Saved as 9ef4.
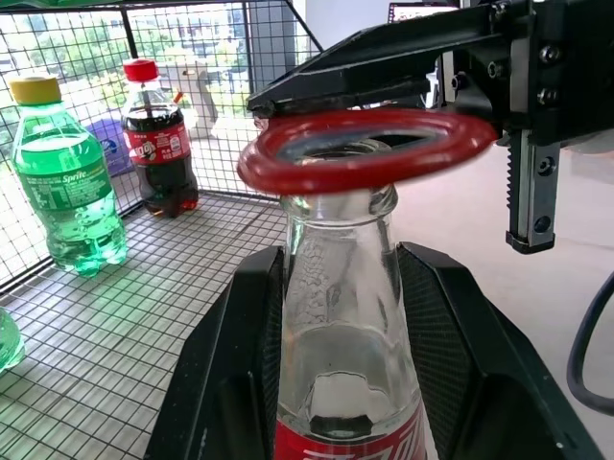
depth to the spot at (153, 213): 0.42 m
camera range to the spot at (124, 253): 0.35 m
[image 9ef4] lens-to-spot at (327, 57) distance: 0.09 m
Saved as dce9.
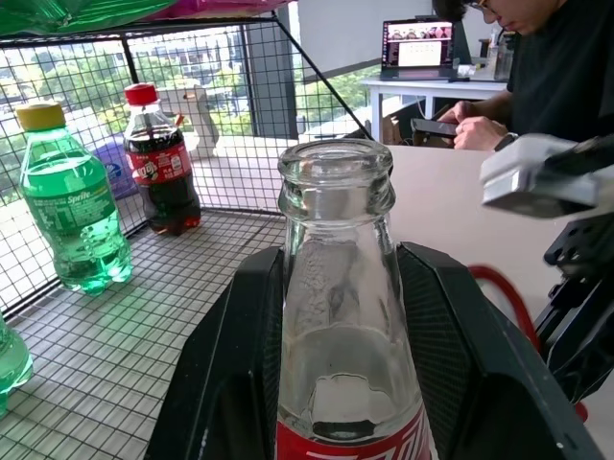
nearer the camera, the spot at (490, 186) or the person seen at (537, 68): the spot at (490, 186)
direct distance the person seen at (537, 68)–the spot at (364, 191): 0.96 m
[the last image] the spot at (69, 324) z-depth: 0.30 m
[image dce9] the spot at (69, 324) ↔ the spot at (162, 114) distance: 0.21 m
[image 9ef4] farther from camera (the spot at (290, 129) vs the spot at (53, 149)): the spot at (53, 149)
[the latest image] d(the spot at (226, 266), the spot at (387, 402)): 0.28 m
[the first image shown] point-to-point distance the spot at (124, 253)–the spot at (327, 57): 0.31 m
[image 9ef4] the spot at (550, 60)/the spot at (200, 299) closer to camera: the spot at (550, 60)
